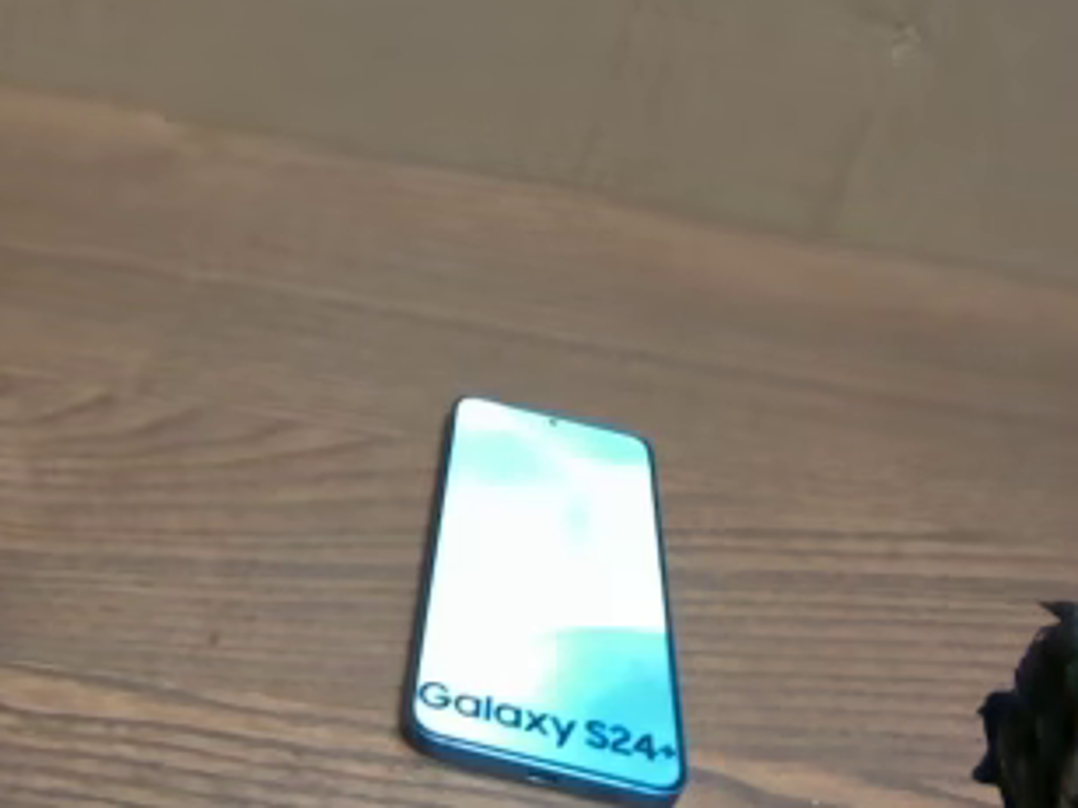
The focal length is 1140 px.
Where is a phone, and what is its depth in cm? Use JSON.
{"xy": [540, 683], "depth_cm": 30.5}
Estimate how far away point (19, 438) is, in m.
0.36
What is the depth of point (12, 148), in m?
0.53
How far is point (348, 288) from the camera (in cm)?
48.5
